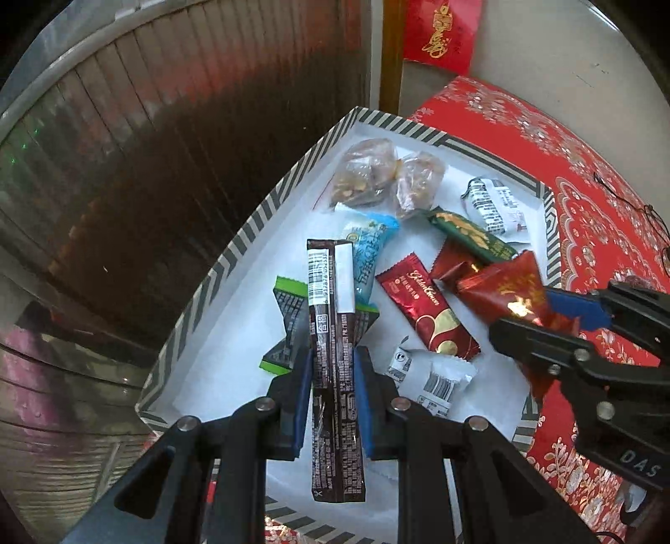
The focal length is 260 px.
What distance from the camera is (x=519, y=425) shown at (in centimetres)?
11.3

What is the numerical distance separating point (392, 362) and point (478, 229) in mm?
113

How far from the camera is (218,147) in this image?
28.3 centimetres

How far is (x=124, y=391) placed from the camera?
0.276m

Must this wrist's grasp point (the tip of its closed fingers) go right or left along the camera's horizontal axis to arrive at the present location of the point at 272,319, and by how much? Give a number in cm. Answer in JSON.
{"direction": "left", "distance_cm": 3.9}

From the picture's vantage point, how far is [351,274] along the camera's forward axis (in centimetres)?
13.2

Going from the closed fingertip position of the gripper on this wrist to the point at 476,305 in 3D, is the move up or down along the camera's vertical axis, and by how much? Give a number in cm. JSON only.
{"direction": "up", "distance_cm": 2.6}

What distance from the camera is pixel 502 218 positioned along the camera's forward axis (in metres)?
0.173

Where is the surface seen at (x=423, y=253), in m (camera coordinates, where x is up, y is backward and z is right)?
(0.026, -0.183, 0.069)

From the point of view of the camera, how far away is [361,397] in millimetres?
87

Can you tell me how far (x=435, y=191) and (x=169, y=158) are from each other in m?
0.286

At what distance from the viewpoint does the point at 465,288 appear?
11.6 cm

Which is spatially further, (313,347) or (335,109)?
(335,109)

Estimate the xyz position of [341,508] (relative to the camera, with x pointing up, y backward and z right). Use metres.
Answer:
(-0.139, -0.117, 0.007)

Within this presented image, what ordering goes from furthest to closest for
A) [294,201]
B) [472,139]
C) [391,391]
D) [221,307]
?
1. [472,139]
2. [294,201]
3. [221,307]
4. [391,391]

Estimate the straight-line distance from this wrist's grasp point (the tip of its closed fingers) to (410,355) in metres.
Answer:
0.047

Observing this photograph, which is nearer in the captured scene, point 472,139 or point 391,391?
point 391,391

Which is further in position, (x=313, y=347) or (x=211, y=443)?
(x=313, y=347)

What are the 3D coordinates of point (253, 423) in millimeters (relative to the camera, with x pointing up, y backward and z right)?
(-41, -67, -23)

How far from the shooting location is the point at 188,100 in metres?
0.201

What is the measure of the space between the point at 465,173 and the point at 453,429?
241 mm

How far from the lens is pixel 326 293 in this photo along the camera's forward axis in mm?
128

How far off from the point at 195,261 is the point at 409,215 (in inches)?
12.39

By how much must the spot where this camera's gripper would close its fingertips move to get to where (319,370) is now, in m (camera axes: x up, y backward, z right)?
(-0.004, 0.015, -0.005)

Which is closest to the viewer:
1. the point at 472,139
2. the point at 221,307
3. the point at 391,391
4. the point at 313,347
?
the point at 391,391

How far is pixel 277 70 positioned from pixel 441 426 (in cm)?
44.0

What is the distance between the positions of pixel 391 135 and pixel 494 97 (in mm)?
363
